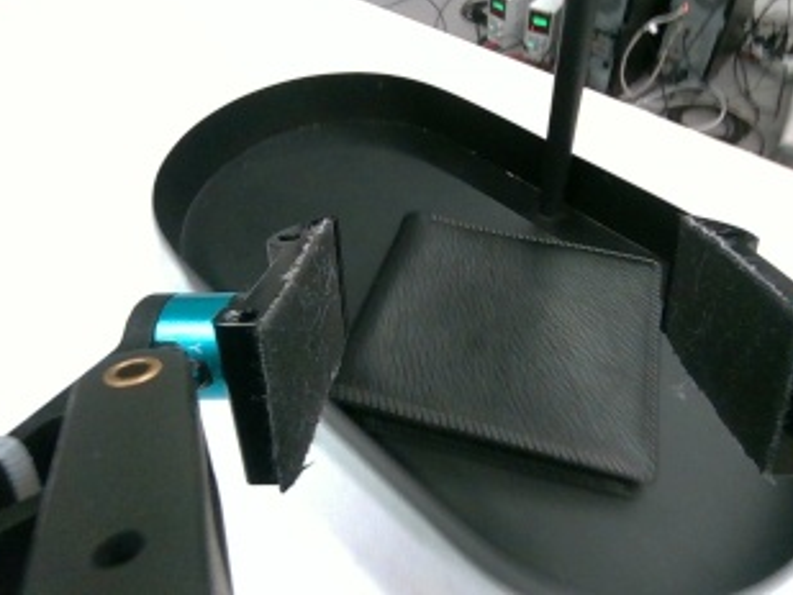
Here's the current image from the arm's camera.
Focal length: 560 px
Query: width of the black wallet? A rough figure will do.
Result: 11 cm.
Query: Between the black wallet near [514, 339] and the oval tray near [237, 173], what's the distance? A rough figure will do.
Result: 17 cm.
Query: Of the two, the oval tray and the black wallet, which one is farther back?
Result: The oval tray.
